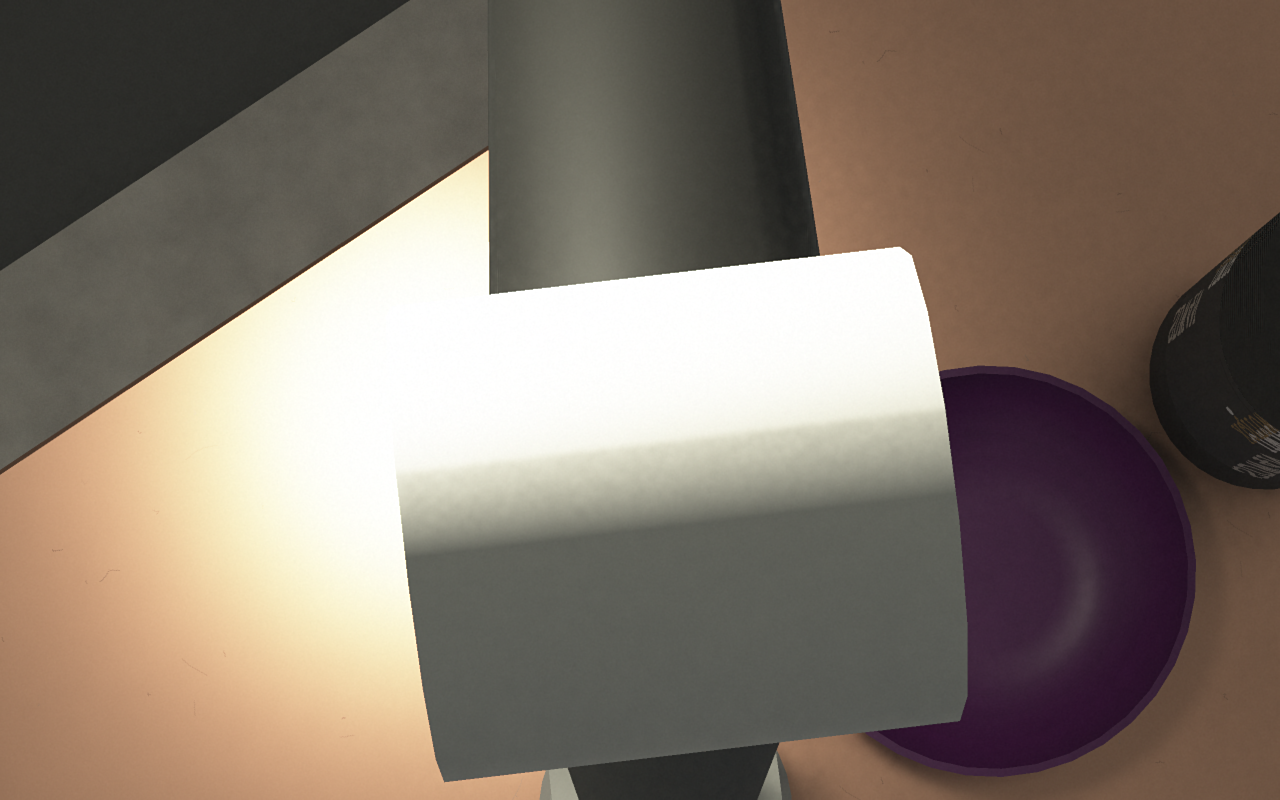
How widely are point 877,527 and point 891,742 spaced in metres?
0.780

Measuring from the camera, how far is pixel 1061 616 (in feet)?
4.193

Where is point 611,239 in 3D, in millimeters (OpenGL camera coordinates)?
(-4, 25, -517)

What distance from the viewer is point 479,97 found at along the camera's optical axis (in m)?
2.047

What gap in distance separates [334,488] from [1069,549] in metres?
0.283

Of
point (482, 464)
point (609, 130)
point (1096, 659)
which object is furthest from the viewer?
point (1096, 659)

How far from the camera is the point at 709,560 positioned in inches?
18.44

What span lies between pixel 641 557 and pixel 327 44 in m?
1.588

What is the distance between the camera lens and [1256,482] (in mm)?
1265

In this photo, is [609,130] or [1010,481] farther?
[1010,481]

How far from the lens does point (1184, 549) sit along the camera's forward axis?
1.248 m

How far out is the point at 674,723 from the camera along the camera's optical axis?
48.4 centimetres

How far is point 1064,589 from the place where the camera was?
4.197ft

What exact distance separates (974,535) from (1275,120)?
0.661 feet

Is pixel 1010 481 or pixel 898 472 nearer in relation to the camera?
pixel 898 472

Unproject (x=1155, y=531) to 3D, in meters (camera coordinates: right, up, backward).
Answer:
(0.195, -0.050, -1.264)

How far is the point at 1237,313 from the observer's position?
1105 millimetres

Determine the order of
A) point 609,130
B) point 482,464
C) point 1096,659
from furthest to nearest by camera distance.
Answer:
1. point 1096,659
2. point 609,130
3. point 482,464

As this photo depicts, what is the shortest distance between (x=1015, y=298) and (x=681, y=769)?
0.682 metres

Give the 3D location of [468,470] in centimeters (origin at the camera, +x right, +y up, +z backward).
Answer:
(-2.4, -1.0, -46.9)

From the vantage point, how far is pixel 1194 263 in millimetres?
1297

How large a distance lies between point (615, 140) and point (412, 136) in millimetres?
1514
